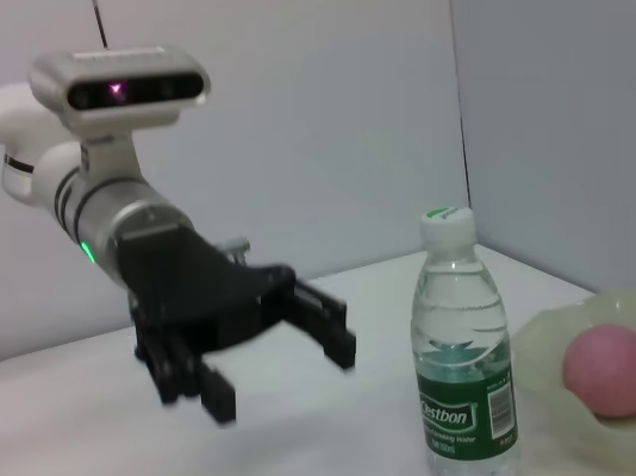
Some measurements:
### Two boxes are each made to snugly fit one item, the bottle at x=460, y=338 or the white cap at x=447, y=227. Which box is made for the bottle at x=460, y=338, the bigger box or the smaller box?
the bigger box

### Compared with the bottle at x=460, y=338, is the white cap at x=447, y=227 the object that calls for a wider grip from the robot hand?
no

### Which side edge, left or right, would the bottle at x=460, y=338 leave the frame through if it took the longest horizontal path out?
left

